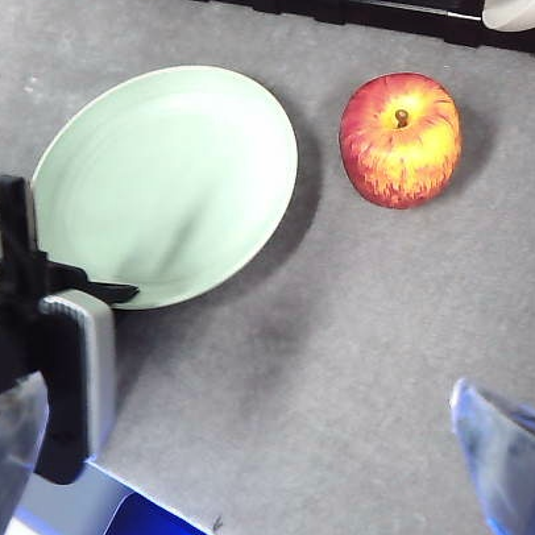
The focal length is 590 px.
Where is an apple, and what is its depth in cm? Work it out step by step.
Location: (399, 124)
Edge pixels: (391, 74), (410, 207)
Span in the image = sqrt((410 - 391)^2 + (207 - 74)^2) = 134 px
True span: about 7.7 cm
Depth = focal length * true span / span in the image = 590 * 7.7 / 134 = 33.9 cm
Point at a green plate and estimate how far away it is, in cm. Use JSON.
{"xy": [162, 187], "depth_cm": 44.5}
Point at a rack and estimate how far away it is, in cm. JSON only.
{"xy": [426, 0], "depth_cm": 41.0}
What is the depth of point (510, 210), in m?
0.360
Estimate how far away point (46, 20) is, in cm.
55.2
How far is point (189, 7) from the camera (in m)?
0.503
